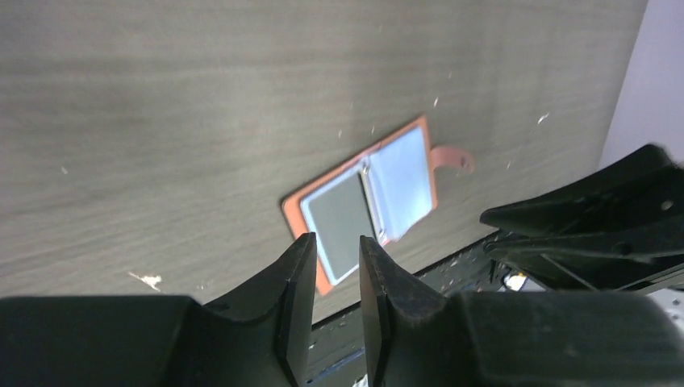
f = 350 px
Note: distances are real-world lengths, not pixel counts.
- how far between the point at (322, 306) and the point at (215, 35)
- 239 mm.
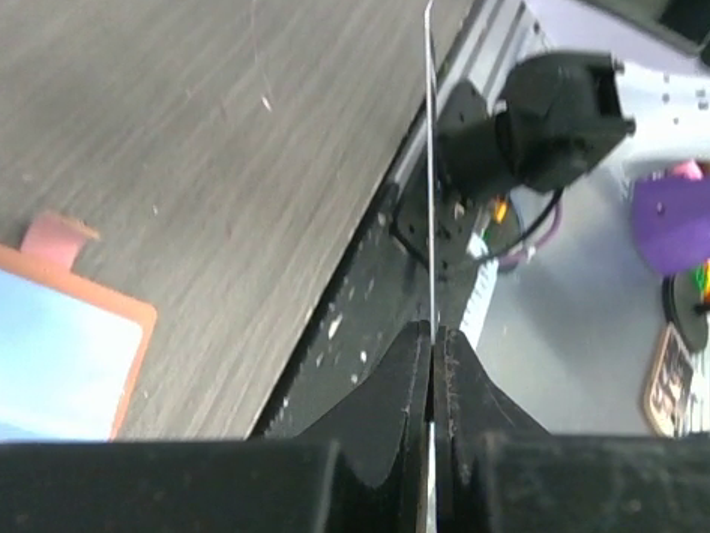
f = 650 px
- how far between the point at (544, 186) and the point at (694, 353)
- 464 mm.
